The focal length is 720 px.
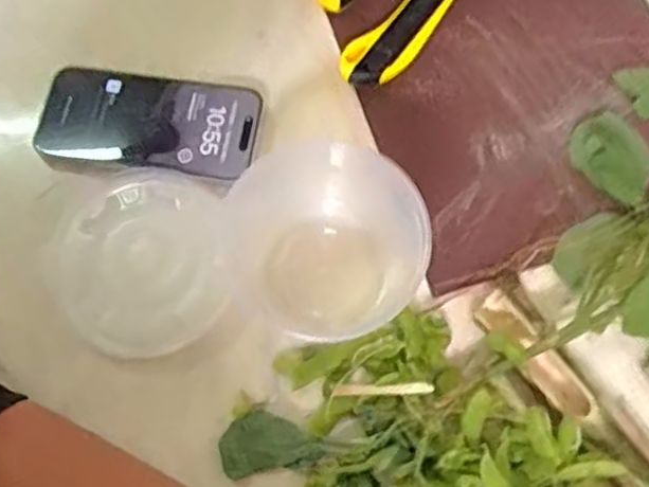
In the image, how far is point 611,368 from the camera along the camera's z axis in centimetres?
44.6

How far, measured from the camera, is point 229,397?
43.3cm

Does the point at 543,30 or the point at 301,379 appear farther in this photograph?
the point at 543,30

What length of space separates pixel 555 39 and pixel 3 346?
425mm

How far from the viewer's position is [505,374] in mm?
423

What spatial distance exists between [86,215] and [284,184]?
0.139m

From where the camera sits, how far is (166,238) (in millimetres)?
457

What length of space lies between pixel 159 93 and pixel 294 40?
108mm

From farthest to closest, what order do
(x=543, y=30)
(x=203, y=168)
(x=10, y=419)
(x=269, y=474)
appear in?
1. (x=543, y=30)
2. (x=203, y=168)
3. (x=269, y=474)
4. (x=10, y=419)

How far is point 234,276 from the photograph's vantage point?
0.442 meters

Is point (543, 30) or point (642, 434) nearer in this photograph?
point (642, 434)

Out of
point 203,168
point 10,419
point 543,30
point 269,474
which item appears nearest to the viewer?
point 10,419

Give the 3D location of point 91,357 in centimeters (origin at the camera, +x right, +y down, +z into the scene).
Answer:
(-14.2, 6.9, 43.7)

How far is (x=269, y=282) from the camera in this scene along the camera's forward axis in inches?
17.48

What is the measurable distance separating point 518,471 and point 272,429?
0.140 m

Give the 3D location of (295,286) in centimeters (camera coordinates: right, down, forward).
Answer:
(-1.8, 2.6, 44.8)

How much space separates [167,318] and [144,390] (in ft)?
0.148

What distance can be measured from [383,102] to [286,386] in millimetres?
208

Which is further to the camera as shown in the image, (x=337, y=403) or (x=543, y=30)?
(x=543, y=30)

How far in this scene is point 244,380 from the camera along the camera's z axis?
435 mm

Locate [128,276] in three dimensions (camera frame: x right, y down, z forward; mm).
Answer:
(-123, 21, 451)

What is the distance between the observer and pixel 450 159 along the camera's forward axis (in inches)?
19.37

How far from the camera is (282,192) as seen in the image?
1.386ft
